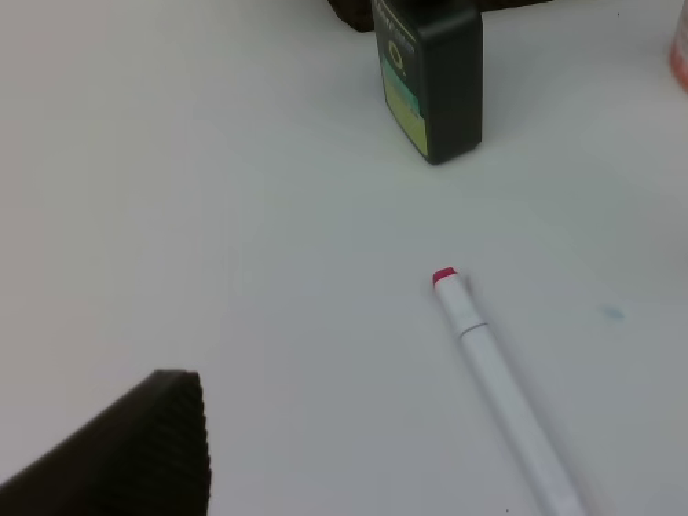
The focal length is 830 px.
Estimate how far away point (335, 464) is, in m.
0.38
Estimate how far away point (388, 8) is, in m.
0.41
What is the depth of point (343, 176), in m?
0.48
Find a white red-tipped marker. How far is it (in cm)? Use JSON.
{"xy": [502, 394], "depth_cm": 39.6}
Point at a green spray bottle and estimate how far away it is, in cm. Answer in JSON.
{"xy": [430, 77], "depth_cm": 41.3}
